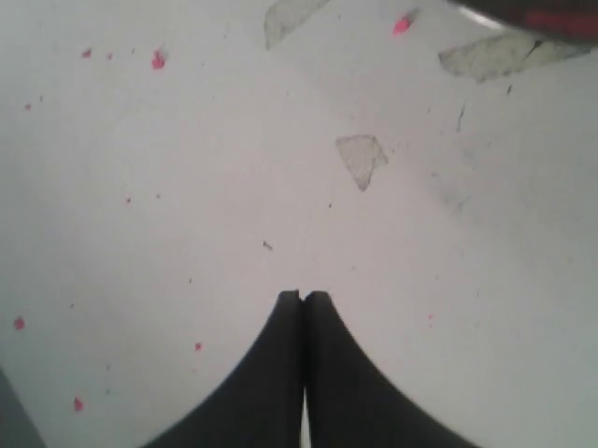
Looking at this photo, what's the depth of point (165, 278) in m? 0.290 m
Looking at this photo, what's the depth of point (540, 191) in m? 0.222 m
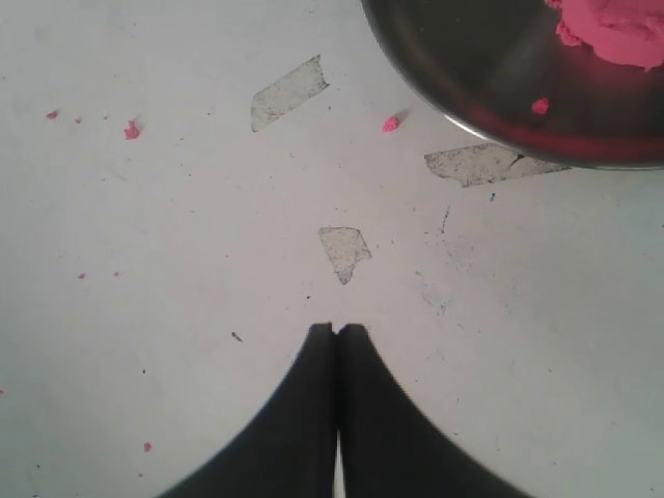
Looking at this photo, what's the depth of point (396, 397) in m? 0.084 m
Looking at this photo, what's the depth of point (218, 280) in m? 0.280 m
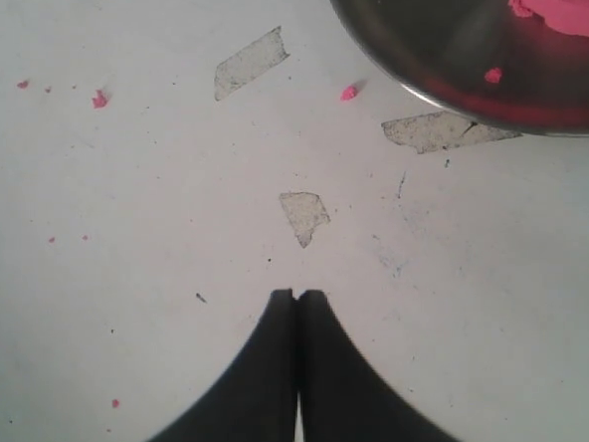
Looking at this photo, what's the depth of point (38, 17) in m? 0.324 m
Looking at this photo, what's the depth of point (12, 130) in m? 0.317 m
